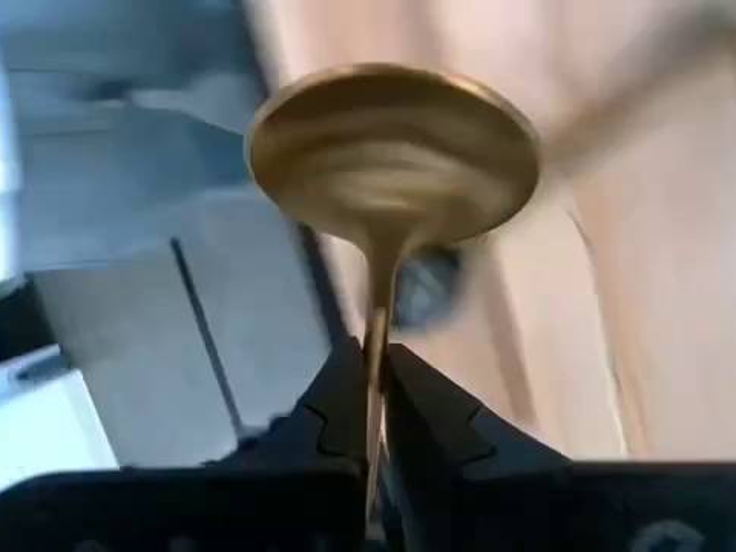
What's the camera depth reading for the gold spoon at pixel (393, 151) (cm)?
Approximately 9.4 cm

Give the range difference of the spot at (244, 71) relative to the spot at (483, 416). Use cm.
Approximately 19.0 cm

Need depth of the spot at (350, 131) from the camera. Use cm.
Approximately 9.1 cm

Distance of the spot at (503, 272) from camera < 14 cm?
No

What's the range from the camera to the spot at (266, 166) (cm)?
Approximately 9.5 cm

